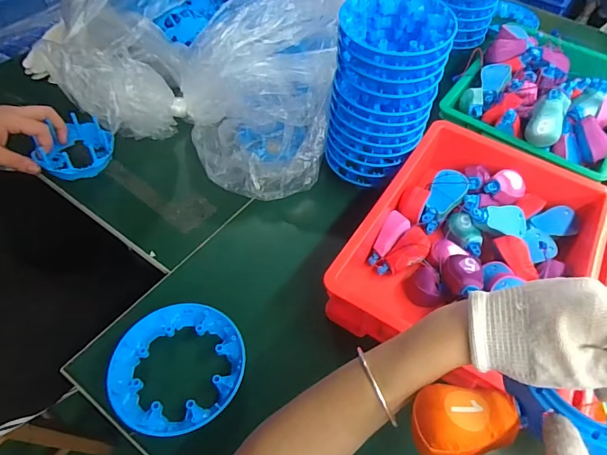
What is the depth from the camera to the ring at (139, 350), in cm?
44.4
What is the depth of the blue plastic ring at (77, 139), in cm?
60.6
